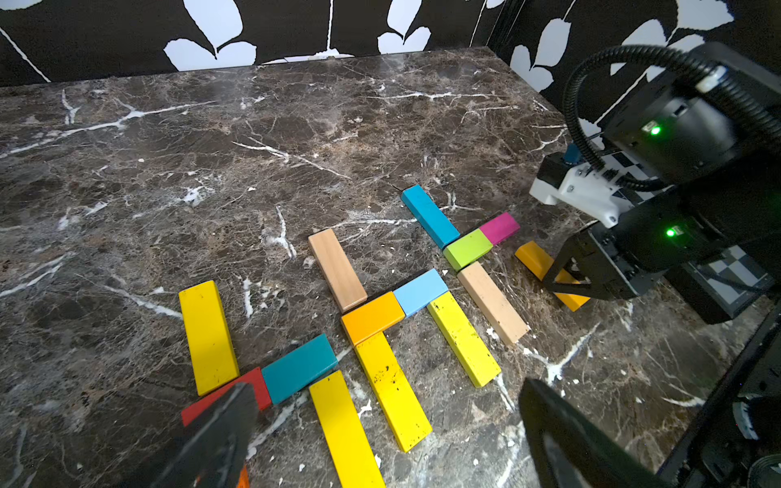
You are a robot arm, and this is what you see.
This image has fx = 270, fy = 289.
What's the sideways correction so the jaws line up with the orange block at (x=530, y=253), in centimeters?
right: 19.0 cm

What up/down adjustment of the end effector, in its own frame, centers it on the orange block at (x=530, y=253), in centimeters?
down: 8.9 cm

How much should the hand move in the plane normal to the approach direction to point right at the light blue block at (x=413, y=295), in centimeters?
right: 3.3 cm; down: 10.0 cm

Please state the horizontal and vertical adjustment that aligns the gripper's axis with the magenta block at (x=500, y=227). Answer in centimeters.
right: 16.0 cm; down: 7.1 cm

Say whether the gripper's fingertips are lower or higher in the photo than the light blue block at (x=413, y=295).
lower

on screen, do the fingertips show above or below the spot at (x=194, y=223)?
below

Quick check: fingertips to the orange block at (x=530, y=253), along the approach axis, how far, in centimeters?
approx. 24.4 cm

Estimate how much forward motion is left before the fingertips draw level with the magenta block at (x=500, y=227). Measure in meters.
approx. 0.276 m

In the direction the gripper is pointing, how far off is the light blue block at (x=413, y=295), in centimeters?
approx. 17.7 cm

